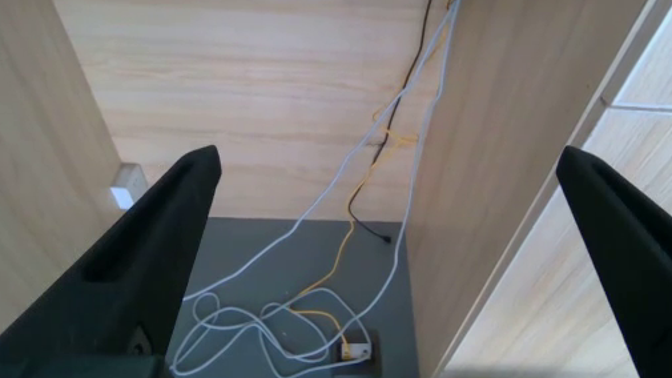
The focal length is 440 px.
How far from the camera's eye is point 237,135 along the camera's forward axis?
103.5cm

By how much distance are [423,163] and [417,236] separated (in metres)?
0.179

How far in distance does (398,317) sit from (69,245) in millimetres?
723

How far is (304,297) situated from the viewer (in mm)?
1109

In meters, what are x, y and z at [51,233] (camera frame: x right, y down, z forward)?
(-0.520, 0.082, 0.857)

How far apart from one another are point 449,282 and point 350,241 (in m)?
0.435

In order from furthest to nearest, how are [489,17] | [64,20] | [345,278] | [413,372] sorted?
[345,278] → [413,372] → [64,20] → [489,17]

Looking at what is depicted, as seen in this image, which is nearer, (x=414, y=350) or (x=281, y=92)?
(x=281, y=92)

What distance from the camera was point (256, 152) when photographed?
1.073m

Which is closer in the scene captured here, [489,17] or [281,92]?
[489,17]

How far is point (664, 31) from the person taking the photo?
12.01 inches

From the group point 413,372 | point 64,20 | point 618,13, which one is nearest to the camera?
point 618,13

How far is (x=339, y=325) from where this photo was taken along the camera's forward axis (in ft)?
3.519

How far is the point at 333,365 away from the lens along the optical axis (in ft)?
3.336

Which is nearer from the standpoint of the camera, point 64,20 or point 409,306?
point 64,20

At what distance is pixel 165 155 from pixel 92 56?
10.74 inches

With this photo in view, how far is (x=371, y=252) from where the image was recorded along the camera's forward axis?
1185mm

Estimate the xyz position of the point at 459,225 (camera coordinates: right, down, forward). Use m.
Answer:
(0.209, 0.063, 0.747)

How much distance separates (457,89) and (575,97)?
38.8 cm

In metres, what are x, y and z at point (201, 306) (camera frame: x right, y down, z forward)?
(-0.319, 0.283, 1.102)

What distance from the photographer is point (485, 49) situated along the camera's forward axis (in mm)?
656

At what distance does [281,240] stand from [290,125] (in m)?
0.341

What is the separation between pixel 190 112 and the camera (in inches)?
39.14
